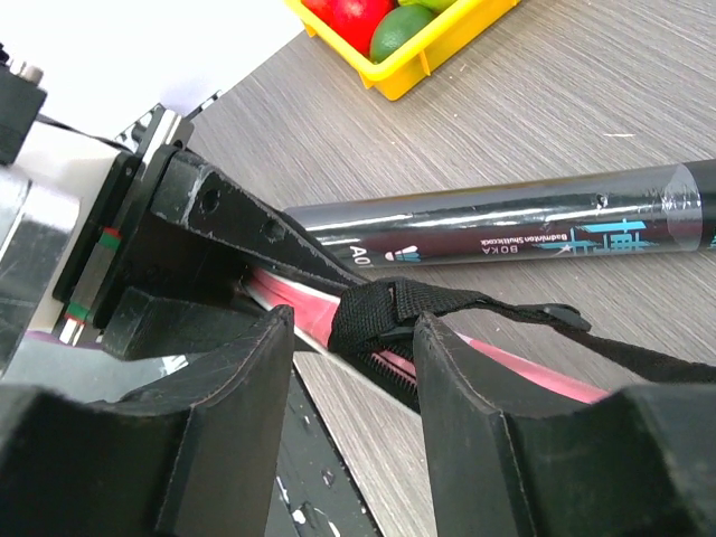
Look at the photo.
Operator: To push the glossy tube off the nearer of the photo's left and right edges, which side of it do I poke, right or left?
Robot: Left.
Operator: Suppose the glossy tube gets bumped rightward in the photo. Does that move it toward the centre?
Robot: No.
